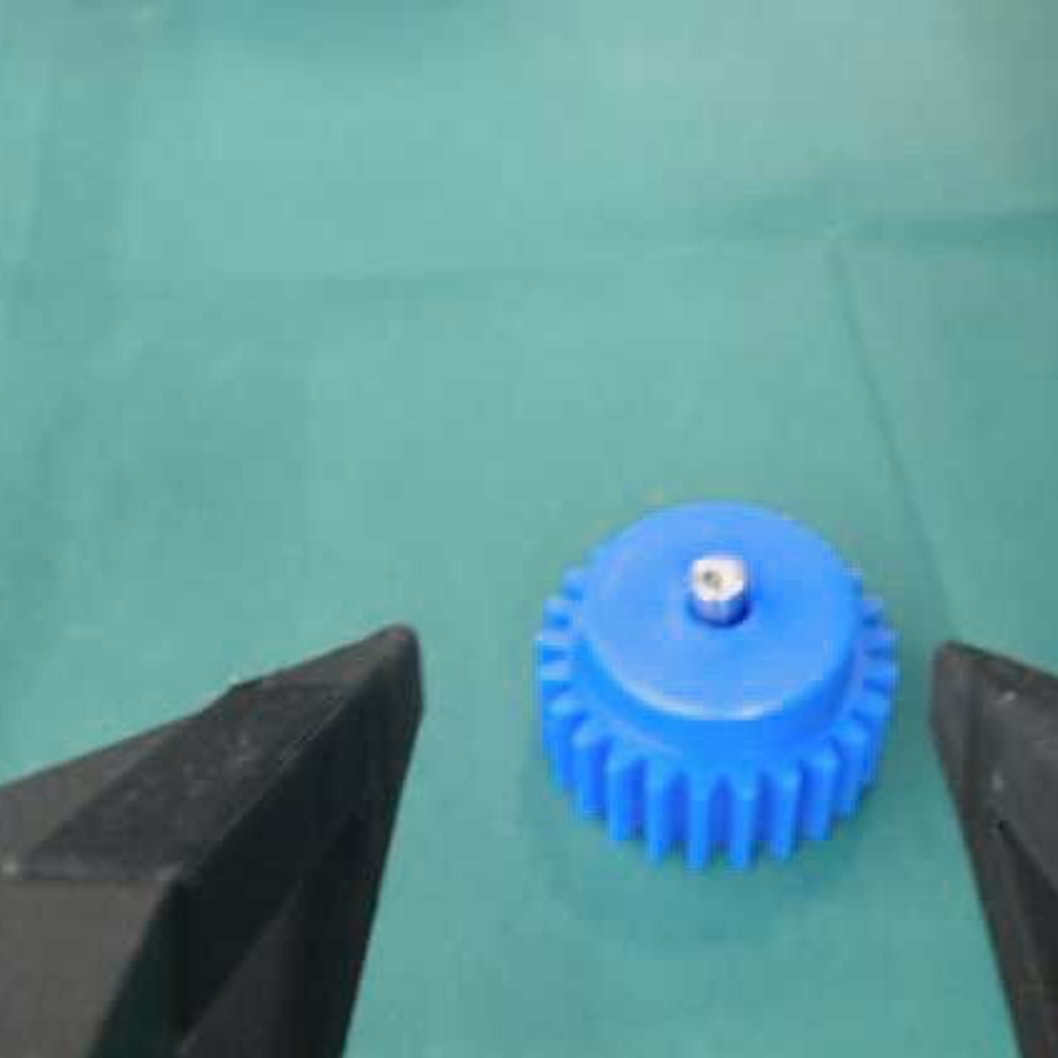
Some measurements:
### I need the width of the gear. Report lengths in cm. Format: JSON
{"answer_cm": 7.7}

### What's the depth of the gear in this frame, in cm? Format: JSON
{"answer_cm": 33.8}

